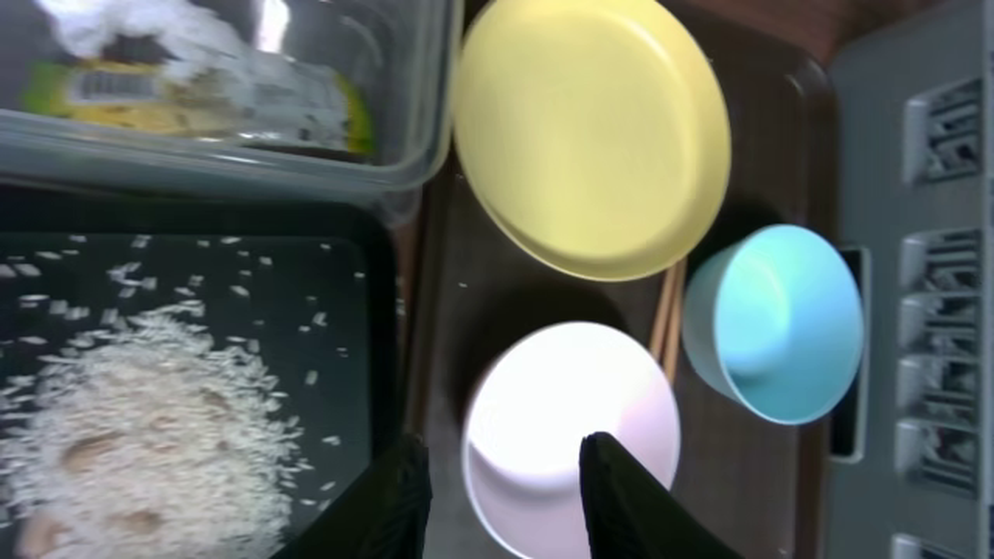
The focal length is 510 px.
the yellow plate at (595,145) along-axis distance ahead of gripper - 25.0 centimetres
the light blue bowl at (774,309) along-axis distance ahead of gripper - 23.3 centimetres
the white bowl at (575,385) along-axis distance ahead of gripper - 17.0 centimetres
offset from gripper axis to the yellow plate - 5.9 centimetres to the right, 1.0 centimetres up
